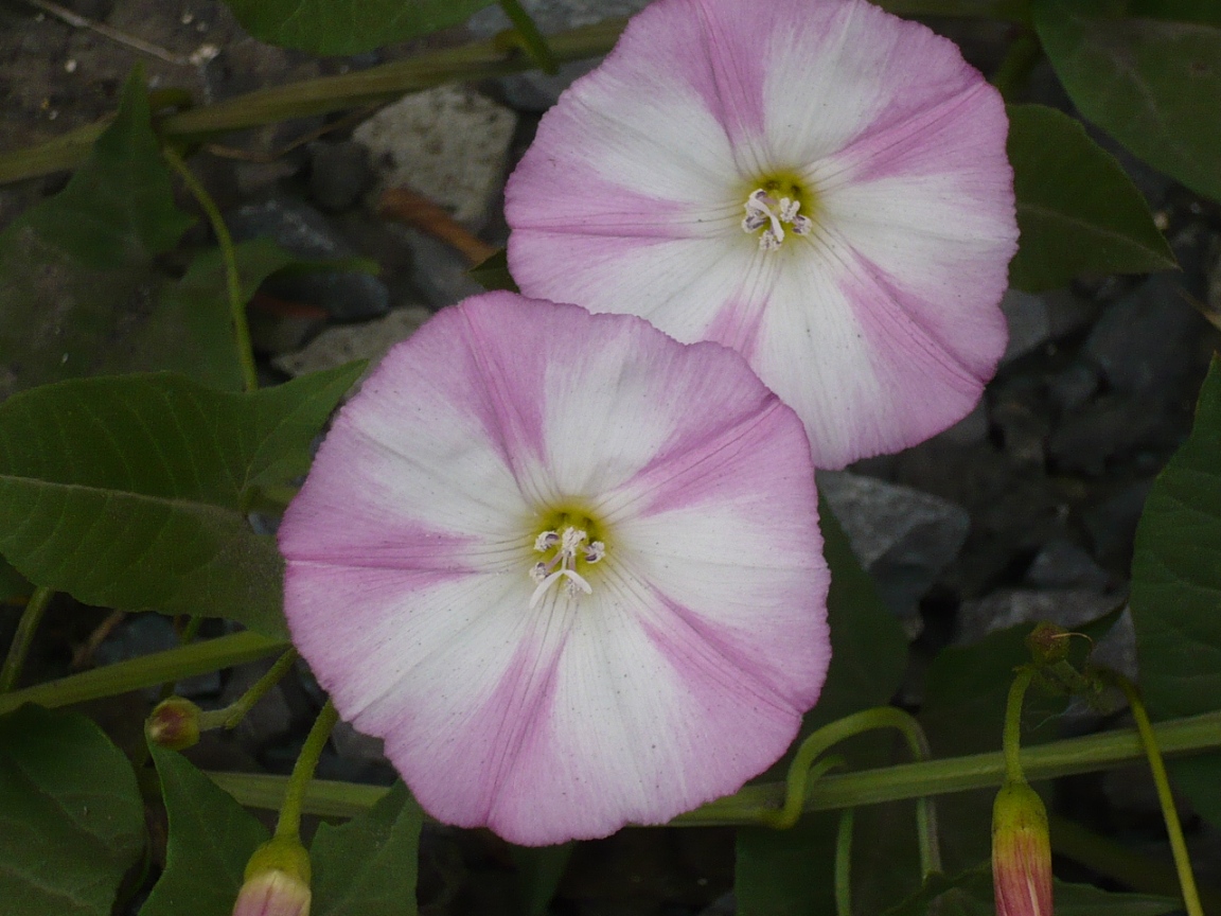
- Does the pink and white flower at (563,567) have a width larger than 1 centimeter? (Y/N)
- Y.
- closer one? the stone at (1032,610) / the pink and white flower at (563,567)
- The pink and white flower.
